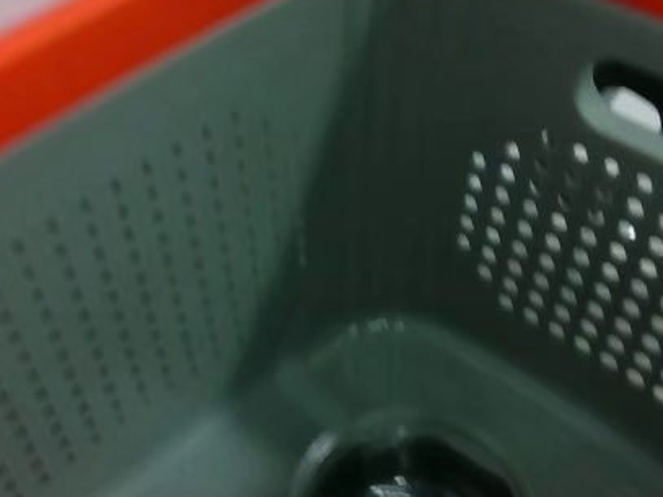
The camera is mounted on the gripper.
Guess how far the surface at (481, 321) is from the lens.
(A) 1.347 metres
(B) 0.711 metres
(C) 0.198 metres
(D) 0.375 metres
(D) 0.375 metres
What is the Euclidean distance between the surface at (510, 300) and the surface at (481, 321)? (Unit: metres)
0.022 metres.
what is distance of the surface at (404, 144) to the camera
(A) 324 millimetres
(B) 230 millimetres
(A) 324 millimetres
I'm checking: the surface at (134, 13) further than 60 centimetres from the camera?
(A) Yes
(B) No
(B) No
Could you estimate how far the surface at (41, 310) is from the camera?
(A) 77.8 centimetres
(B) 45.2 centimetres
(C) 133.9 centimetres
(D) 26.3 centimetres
(D) 26.3 centimetres
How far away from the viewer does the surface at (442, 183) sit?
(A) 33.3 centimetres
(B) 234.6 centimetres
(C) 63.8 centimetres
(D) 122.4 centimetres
(A) 33.3 centimetres
